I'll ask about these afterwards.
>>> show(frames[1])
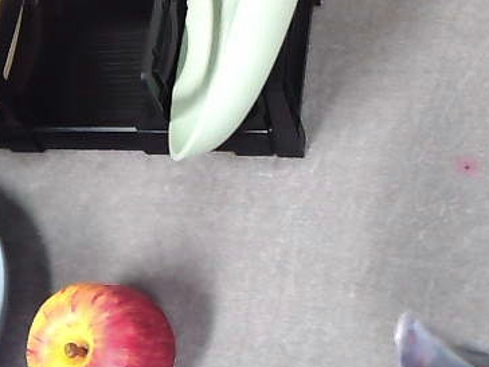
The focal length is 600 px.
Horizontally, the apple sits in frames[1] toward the left.
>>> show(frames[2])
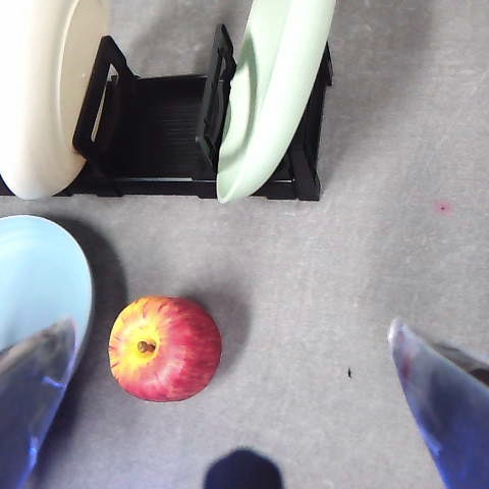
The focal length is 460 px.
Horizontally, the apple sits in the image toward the left.
